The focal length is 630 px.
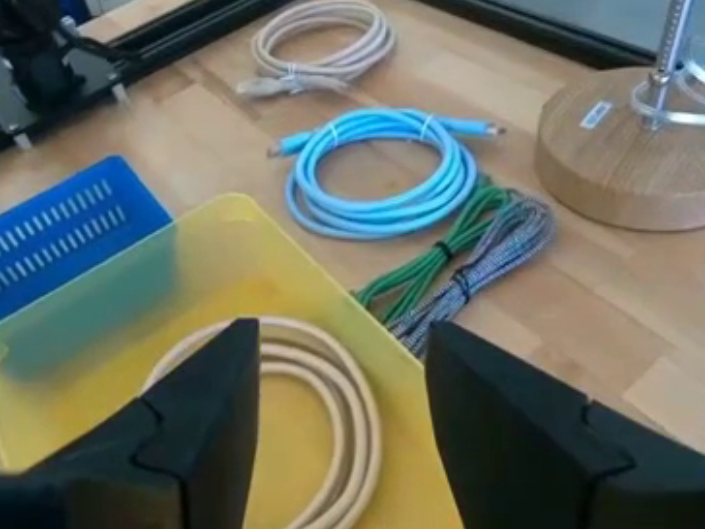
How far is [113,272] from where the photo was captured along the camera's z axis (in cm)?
38.7

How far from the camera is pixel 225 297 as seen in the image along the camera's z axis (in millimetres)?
430

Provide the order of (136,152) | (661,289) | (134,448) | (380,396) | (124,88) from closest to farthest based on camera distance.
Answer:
(134,448)
(380,396)
(661,289)
(136,152)
(124,88)

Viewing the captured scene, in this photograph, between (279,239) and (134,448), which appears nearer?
(134,448)

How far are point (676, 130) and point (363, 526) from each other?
323 millimetres

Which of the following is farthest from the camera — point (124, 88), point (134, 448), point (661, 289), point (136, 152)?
point (124, 88)

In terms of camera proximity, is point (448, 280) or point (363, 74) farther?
point (363, 74)

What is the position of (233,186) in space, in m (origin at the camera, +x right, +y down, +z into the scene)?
(-0.098, -0.064, 0.512)

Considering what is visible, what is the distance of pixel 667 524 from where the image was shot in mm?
54

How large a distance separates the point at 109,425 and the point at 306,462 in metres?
0.29

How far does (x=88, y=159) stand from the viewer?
566 millimetres

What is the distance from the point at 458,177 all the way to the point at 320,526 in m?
0.26

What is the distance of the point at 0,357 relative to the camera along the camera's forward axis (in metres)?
0.36

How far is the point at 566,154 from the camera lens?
439 millimetres

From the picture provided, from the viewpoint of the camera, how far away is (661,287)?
397 millimetres

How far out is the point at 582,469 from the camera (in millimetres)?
65

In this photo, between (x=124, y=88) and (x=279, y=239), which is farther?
(x=124, y=88)

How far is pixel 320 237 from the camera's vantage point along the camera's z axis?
0.46 m

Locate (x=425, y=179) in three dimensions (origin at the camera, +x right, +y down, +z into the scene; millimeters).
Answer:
(54, -65, 487)

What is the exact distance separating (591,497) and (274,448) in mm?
307

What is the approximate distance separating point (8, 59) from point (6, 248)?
235 millimetres

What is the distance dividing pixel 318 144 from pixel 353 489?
284 mm

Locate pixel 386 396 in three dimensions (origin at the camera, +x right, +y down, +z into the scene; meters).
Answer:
(0.018, 0.072, 0.355)
